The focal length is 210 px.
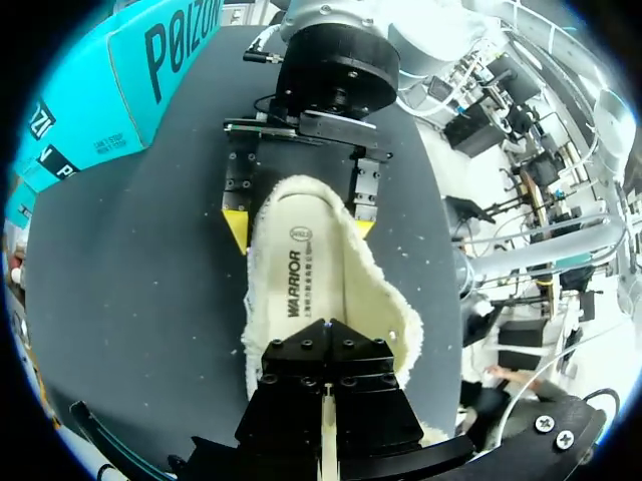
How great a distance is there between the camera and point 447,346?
0.795 feet

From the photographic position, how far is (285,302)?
0.150 meters

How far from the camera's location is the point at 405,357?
9.1cm

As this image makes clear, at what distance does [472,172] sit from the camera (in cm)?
184.3

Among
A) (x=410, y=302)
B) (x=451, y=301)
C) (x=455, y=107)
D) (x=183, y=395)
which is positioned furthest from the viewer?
(x=455, y=107)

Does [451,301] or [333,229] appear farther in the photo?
[451,301]

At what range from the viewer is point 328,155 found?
0.230 meters

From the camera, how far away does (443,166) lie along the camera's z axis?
1.587 metres

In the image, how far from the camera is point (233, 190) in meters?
0.138

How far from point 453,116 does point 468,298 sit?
169.1cm

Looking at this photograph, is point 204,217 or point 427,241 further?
point 427,241

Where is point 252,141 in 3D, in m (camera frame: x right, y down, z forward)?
(-0.055, -0.077, 0.135)

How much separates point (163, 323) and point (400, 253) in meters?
0.257

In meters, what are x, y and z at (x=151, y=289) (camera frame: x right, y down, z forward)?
(-0.151, 0.037, 0.134)

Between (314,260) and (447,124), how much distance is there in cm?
229.5

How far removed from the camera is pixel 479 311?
0.913m

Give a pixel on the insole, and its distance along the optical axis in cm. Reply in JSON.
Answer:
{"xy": [302, 272], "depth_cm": 16.0}

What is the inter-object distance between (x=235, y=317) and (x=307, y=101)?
17.5cm
